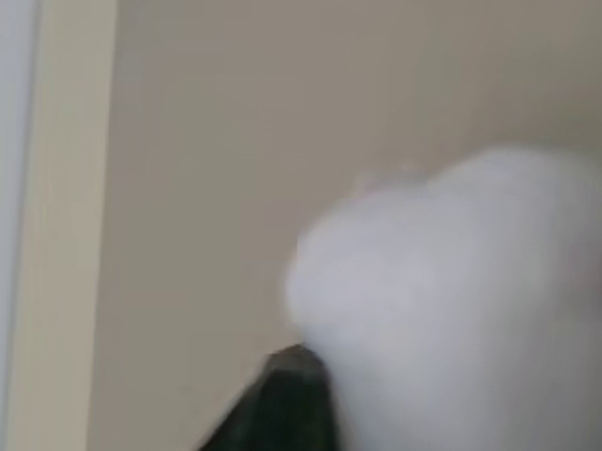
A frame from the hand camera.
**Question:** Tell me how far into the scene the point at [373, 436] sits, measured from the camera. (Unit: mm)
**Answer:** Around 73 millimetres.

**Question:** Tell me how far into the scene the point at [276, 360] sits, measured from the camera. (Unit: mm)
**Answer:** Around 83 millimetres.

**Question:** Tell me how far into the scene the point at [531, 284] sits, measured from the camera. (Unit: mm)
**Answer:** Around 72 millimetres.

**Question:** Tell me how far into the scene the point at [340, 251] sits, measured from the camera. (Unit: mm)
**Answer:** Around 85 millimetres.

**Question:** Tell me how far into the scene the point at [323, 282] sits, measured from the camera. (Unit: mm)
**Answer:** Around 84 millimetres.

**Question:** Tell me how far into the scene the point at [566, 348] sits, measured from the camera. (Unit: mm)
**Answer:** Around 71 millimetres.

